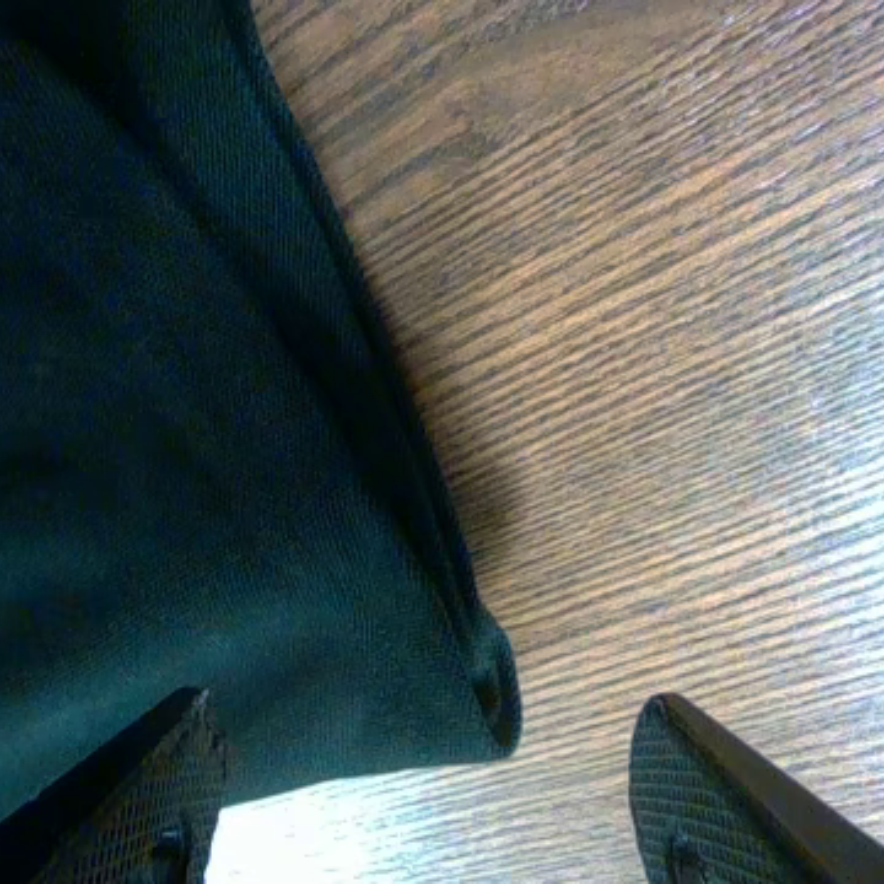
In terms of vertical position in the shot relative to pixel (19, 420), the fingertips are further down.
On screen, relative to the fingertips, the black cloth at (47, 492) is higher.
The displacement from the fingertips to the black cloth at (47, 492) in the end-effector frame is 2.8 inches left, 0.0 inches up and 2.3 inches forward.
